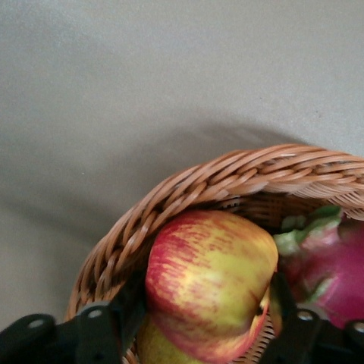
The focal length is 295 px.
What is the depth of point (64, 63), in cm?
17.6
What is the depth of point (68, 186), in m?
0.20
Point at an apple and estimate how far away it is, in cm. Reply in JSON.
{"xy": [209, 284], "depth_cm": 12.9}
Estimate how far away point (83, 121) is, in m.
0.19
